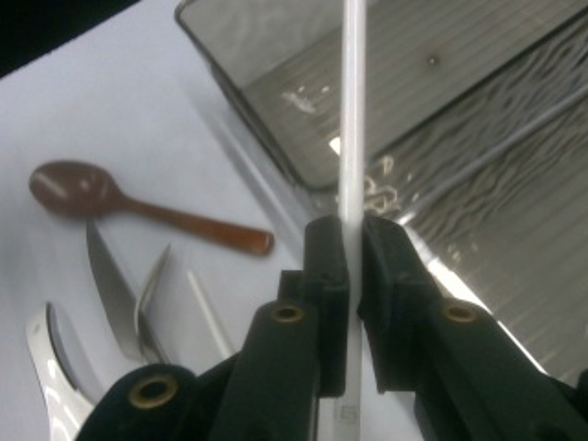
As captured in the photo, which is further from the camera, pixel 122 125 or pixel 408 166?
pixel 122 125

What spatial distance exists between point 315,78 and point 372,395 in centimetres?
20.8

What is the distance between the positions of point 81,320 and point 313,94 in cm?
20.8

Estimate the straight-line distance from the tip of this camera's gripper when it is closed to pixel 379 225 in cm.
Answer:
2.6

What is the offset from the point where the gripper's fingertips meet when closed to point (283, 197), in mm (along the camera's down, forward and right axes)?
(-21, 140, -21)

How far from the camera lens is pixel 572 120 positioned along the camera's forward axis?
6.58 inches

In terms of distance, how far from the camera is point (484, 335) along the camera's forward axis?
5.8 centimetres

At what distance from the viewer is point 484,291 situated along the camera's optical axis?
0.199 meters

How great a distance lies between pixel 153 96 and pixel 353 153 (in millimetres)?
268

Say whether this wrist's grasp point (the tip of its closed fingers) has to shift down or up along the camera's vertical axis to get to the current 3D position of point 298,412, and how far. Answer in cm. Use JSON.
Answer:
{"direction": "down", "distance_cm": 1.6}

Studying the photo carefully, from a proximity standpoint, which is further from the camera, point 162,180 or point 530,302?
point 162,180

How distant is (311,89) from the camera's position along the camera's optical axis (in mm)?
279

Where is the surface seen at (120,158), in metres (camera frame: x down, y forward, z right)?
(-0.045, 0.297, -0.126)

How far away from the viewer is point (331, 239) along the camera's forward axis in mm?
82

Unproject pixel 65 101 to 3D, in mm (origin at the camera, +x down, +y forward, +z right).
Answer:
(-97, 335, -186)

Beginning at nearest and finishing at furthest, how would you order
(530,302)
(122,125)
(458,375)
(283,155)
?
(458,375) < (283,155) < (530,302) < (122,125)

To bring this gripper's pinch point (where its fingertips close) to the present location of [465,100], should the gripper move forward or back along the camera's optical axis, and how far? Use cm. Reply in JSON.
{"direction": "forward", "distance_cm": 4.9}

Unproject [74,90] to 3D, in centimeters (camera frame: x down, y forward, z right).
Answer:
(-10.7, 33.8, -18.1)

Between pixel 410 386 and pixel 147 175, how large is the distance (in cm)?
25.4

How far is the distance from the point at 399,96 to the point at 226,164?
0.123 meters

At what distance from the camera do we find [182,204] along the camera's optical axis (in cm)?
26.8

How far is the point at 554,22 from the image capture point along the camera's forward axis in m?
0.253

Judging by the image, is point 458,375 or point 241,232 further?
point 241,232

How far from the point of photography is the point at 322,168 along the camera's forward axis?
0.823ft

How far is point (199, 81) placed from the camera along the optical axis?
30.9 centimetres

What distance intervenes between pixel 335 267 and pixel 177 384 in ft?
0.106

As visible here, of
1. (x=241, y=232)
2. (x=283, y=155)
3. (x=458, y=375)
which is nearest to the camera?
(x=458, y=375)
